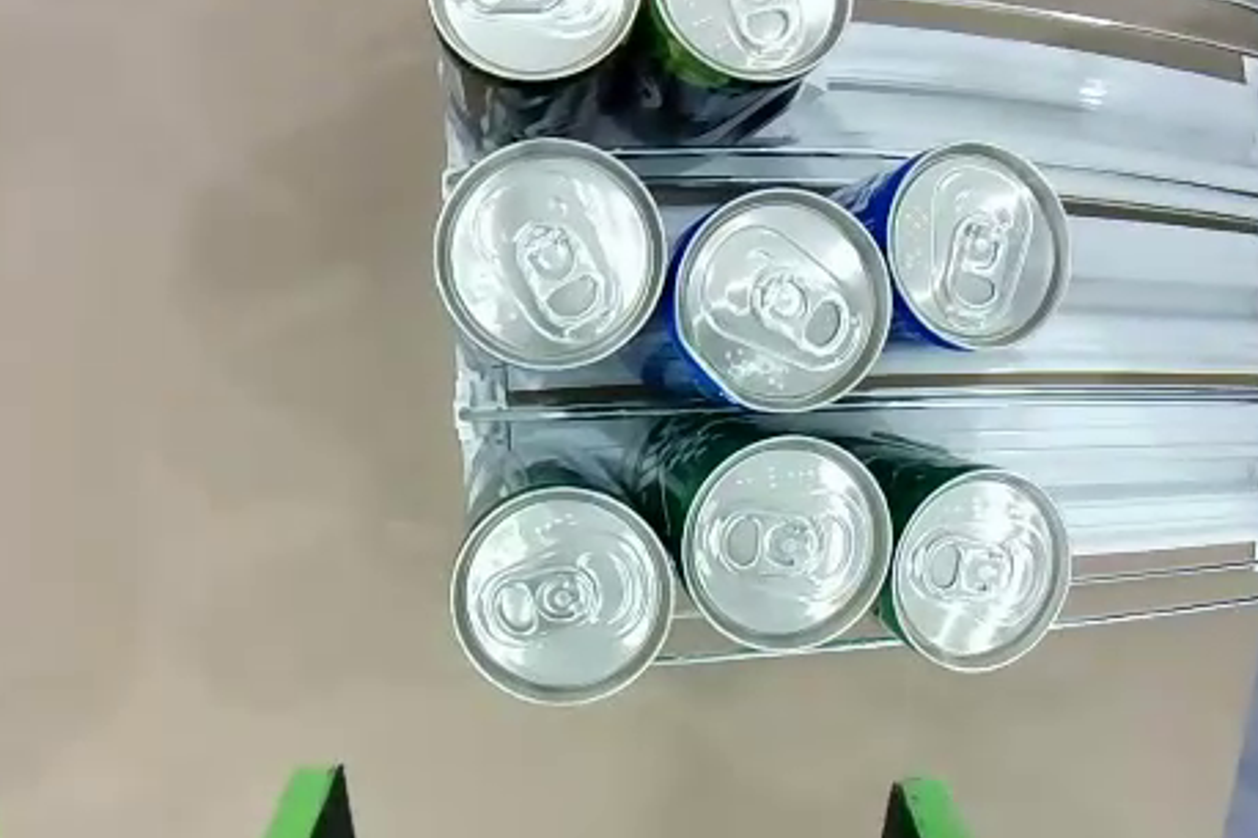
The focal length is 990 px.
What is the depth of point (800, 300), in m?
0.219
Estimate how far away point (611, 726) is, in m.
0.381
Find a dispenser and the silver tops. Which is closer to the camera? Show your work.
Dispenser: pixel (1152, 28), depth: about 34.9 cm
Silver tops: pixel (781, 298), depth: about 21.8 cm
Depths: 21.8 < 34.9
Answer: silver tops
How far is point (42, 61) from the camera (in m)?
0.317
